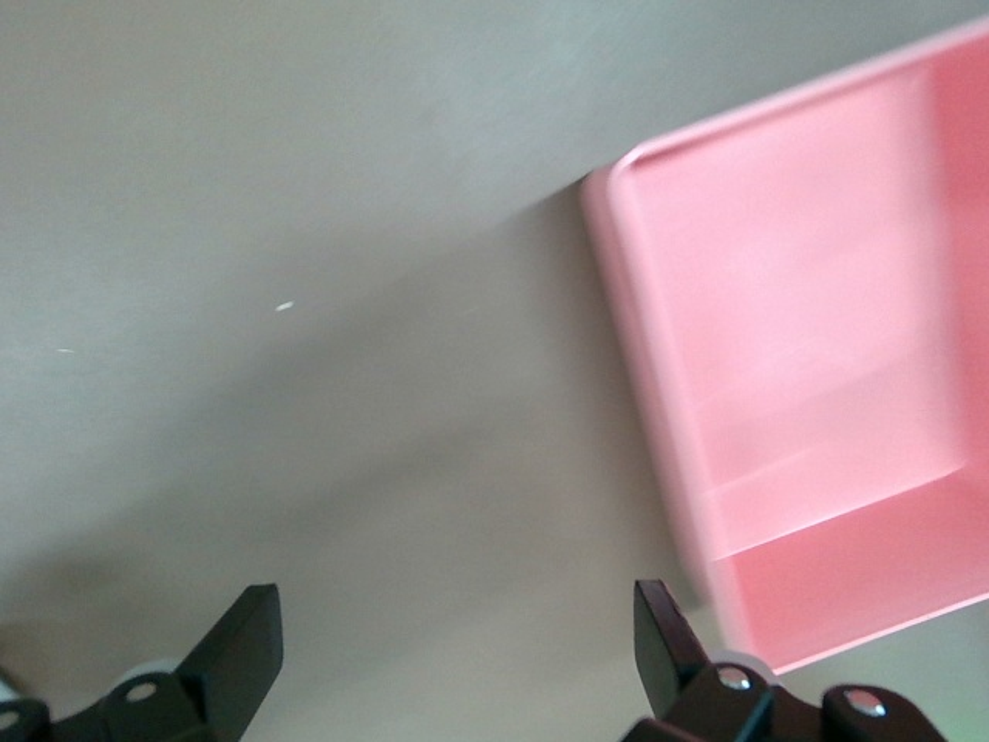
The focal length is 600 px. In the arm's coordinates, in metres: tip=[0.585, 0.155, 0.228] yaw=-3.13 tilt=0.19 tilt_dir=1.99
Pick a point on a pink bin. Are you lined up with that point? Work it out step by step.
Pink bin: pixel (804, 385)
Going straight down, the gripper lands at: (449, 363)
Error right in the image ≈ 0.248 m
Error up in the image ≈ -0.027 m
Image right, in the arm's axes = (cos(yaw), sin(yaw)) = (cos(-3.13), sin(-3.13)) = (-1.000, -0.012)
Image up, in the arm's axes = (-sin(yaw), cos(yaw)) = (0.012, -1.000)
Move = error right · image right + error up · image up = 0.248 · (-1.000, -0.012) + (-0.027) · (0.012, -1.000) = (-0.248, 0.024) m
Target = tip + move = (0.585, 0.155) + (-0.248, 0.024) = (0.337, 0.179) m
Length of the move = √((-0.248)² + 0.024²) = 0.249 m
Lined up (within 0.02 m)? 0.249 ≥ 0.02, so no
